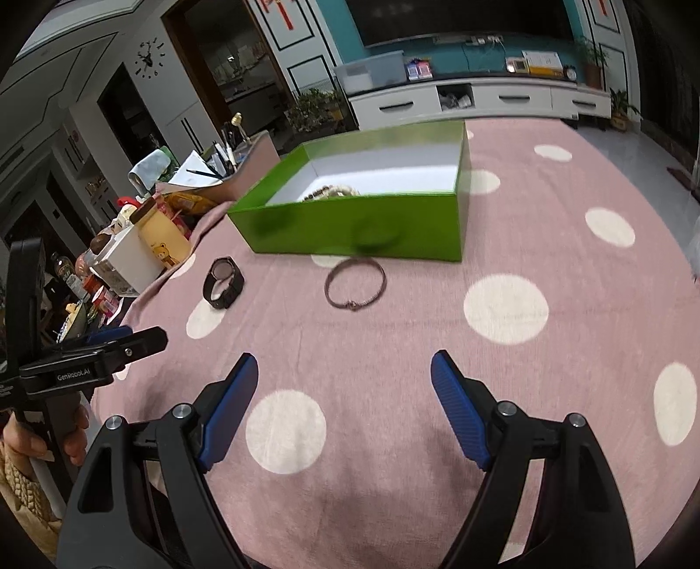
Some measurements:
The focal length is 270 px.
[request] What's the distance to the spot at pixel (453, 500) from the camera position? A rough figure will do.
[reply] About 0.11 m
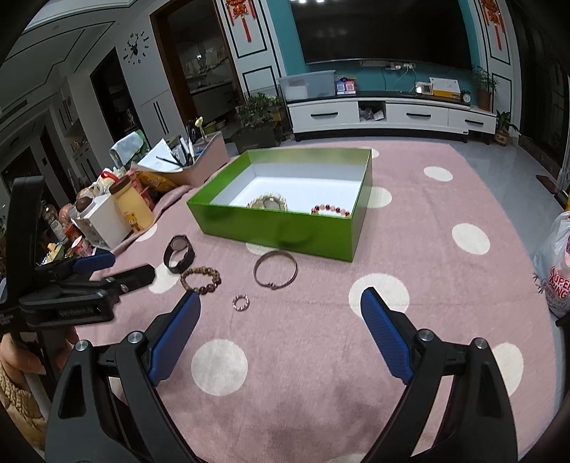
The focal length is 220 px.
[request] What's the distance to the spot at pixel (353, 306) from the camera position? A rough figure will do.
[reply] About 0.23 m
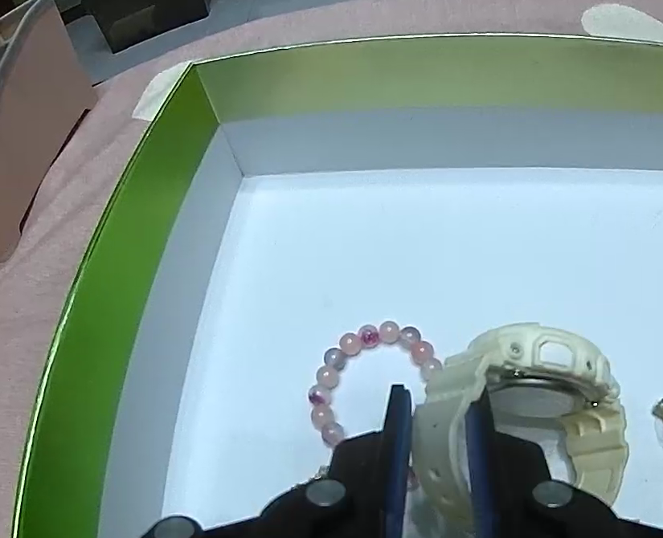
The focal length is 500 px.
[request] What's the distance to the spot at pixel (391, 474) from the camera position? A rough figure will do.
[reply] About 0.09 m
